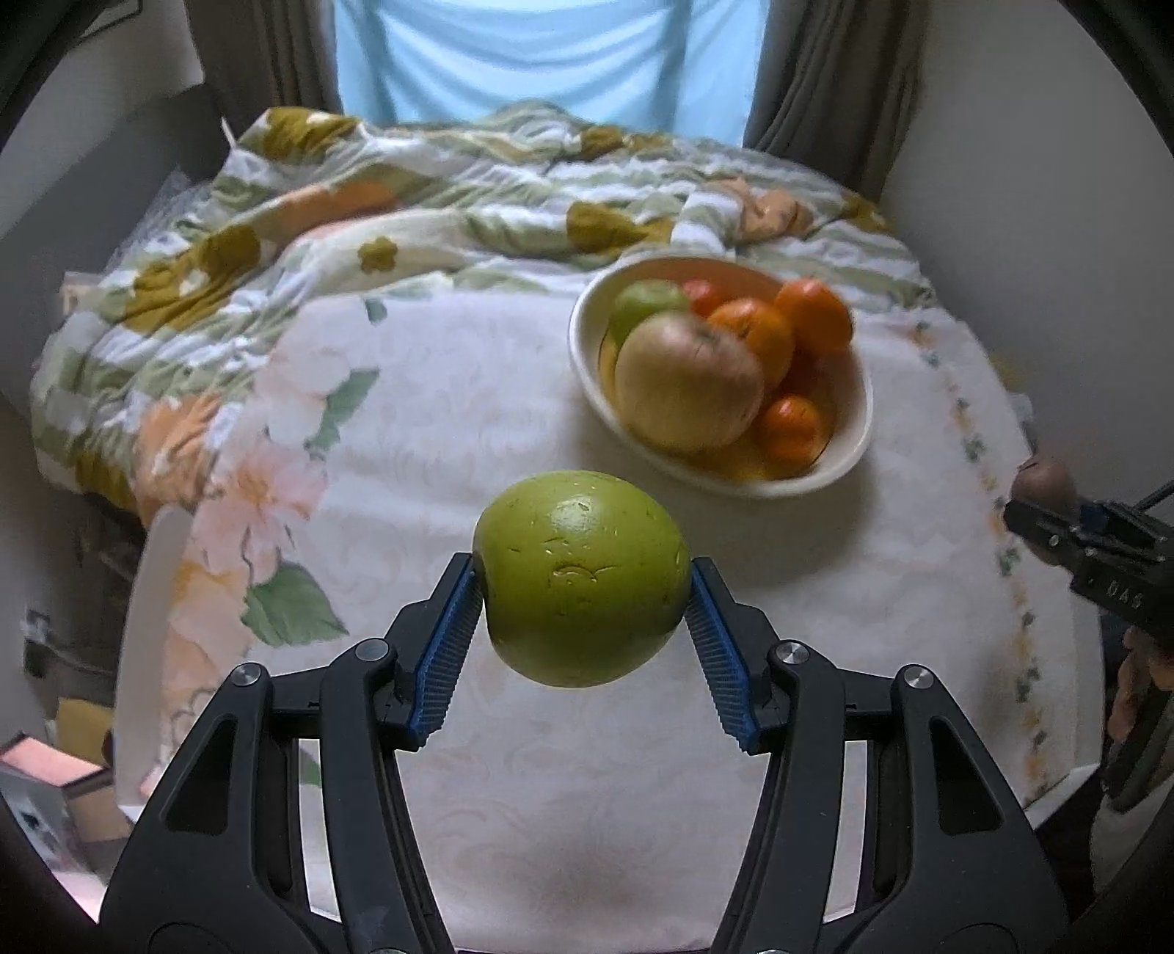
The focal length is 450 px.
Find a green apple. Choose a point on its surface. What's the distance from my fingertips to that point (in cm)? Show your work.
Where the fingertips would meet: at (583, 567), depth ~ 13.1 cm
Green apple: at (579, 577), depth ~ 8.6 cm
Forward = object depth - fingertip depth = 8.6 - 13.1 = -4.5 cm
Right of the fingertips ~ -0.1 cm
Down from the fingertips ~ -1.0 cm
Straight-line distance = sqrt(forward**2 + right**2 + down**2) = sqrt((-4.5)**2 + (-0.1)**2 + (-1.0)**2) = 4.6 cm
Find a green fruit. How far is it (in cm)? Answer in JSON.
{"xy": [646, 301], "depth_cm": 24.6}
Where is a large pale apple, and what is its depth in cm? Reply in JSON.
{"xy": [686, 382], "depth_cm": 18.7}
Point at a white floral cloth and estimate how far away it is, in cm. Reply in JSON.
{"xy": [439, 410], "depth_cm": 26.1}
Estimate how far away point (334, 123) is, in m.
0.661
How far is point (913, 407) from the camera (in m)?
0.288
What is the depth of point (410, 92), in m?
1.022
